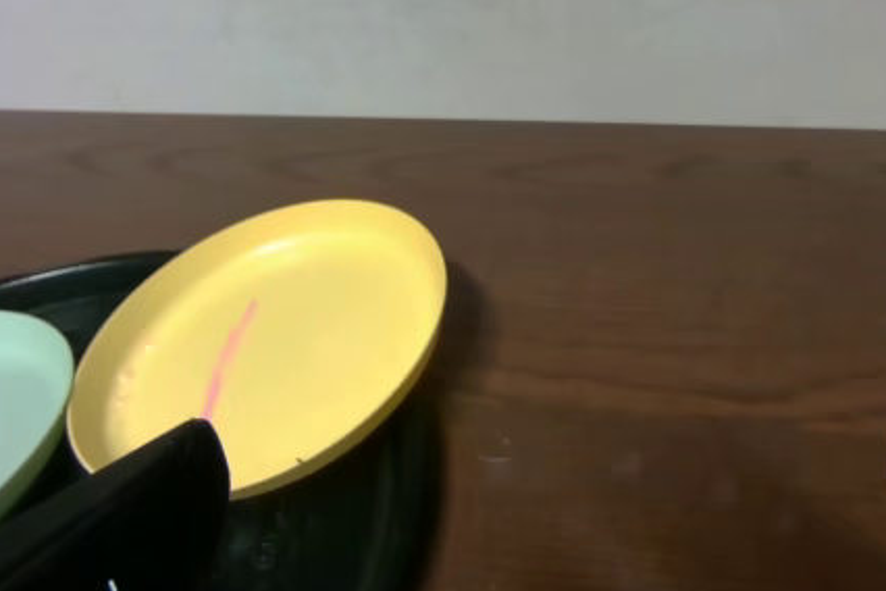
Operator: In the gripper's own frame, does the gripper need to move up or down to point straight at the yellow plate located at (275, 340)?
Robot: down
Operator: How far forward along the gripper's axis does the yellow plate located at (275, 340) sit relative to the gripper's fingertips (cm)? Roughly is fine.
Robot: 23 centimeters
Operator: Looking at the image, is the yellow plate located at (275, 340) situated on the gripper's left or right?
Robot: left
